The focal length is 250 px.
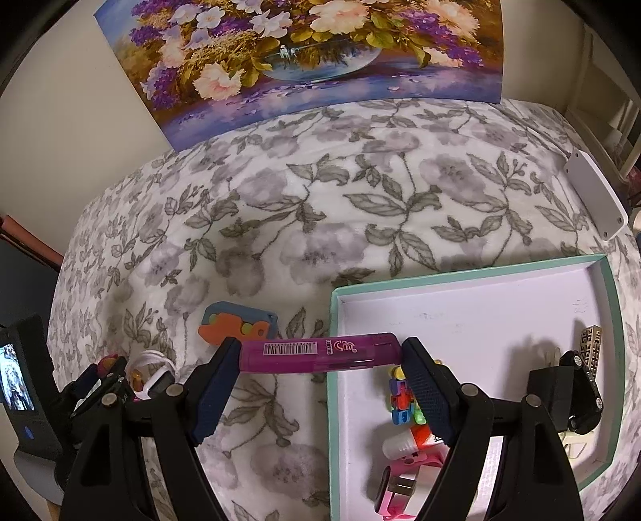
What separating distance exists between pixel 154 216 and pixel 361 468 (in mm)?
415

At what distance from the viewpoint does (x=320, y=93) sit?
0.287m

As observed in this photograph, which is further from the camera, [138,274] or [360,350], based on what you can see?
[138,274]

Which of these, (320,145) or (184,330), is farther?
(320,145)

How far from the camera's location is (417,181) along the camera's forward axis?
0.221 metres

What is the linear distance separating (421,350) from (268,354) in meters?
0.069

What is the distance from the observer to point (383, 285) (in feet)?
0.550

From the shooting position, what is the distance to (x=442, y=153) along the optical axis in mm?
226

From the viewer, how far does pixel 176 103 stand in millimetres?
284

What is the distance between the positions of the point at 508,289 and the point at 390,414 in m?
0.141

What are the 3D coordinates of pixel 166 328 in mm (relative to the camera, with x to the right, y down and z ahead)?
(-172, 60, 234)

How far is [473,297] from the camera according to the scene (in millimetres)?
169

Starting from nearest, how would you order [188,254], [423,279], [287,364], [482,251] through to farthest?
[287,364]
[423,279]
[482,251]
[188,254]

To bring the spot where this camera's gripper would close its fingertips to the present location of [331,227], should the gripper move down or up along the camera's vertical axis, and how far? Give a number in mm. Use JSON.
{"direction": "up", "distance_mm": 81}

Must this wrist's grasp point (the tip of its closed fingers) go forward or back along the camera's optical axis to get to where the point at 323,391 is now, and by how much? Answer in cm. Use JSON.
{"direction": "forward", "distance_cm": 4.7}

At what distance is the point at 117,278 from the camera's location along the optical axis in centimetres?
29.2

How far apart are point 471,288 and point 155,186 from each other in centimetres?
48.4

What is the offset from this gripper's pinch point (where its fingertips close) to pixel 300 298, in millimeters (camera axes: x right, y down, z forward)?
(-17, -17, 79)

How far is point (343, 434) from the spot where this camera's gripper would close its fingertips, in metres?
0.088

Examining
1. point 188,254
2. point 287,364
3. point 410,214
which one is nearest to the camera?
point 287,364

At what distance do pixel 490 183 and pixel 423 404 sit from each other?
23.6 cm

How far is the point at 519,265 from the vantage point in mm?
144

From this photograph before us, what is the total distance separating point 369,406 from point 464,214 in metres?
0.187

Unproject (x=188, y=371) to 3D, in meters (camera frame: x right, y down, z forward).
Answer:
(-0.132, 0.097, 0.209)

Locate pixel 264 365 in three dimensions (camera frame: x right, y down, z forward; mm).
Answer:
(-25, 41, 107)

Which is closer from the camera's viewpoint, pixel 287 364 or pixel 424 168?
pixel 287 364

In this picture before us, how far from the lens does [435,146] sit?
0.231m
